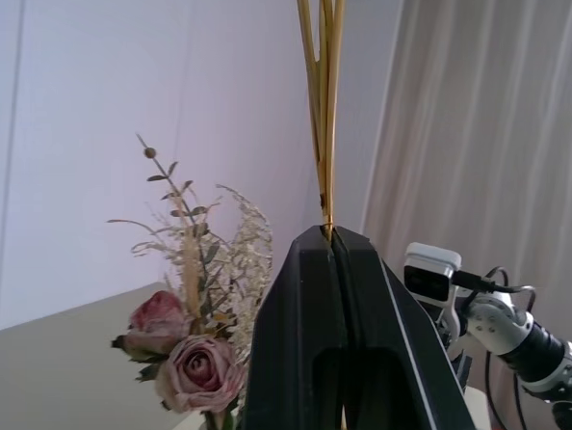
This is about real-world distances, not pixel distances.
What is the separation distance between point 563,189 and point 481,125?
33.0 cm

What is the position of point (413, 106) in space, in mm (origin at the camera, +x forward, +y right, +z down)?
(1379, 472, -400)

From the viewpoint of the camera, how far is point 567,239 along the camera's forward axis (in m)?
1.203

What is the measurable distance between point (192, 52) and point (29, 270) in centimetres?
60.0

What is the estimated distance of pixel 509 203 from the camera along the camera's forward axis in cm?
127.9

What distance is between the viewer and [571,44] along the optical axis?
1.154m

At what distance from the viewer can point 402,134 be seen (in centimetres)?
141.2

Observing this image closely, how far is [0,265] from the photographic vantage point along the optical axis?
61.0cm

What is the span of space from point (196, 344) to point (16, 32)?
23.64 inches

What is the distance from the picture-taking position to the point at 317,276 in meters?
0.071

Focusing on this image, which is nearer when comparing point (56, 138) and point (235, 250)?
point (235, 250)

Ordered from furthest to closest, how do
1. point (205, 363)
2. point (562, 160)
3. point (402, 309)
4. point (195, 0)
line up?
point (562, 160) > point (195, 0) > point (205, 363) > point (402, 309)

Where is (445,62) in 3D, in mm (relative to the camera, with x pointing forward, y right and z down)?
(1314, 565, -541)

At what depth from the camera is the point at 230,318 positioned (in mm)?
257

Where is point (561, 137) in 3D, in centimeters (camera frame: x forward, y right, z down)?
(118.3, 88.8, -25.0)

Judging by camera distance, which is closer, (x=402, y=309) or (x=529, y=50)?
(x=402, y=309)

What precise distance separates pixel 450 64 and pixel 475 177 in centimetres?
41.2

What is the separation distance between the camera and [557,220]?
1212mm

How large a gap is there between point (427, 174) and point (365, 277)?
142.2 cm

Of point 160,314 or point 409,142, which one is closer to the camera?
point 160,314

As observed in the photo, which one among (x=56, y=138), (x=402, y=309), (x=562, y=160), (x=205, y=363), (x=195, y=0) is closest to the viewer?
(x=402, y=309)

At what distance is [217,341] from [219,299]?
0.092 ft

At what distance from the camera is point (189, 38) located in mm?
895
